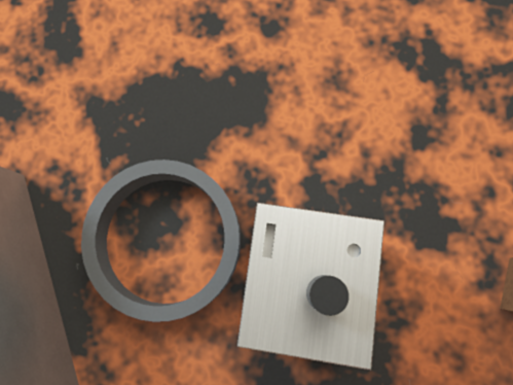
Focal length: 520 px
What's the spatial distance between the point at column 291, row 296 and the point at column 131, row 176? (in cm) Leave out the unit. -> 12.4
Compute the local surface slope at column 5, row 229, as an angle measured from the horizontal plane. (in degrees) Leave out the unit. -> 90
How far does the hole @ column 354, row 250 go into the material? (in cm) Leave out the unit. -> 0.4
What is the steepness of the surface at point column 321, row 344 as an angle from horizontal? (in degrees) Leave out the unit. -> 0
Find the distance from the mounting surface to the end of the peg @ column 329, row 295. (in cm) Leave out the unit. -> 1.7
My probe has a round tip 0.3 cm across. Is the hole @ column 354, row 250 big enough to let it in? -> Yes
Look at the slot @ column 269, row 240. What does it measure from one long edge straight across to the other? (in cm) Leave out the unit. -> 0.4
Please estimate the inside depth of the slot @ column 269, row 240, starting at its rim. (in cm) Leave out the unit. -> 0.7
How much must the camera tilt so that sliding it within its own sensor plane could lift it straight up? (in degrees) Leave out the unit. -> 82
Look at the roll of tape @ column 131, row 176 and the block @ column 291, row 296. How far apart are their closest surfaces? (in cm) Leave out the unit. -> 0.8
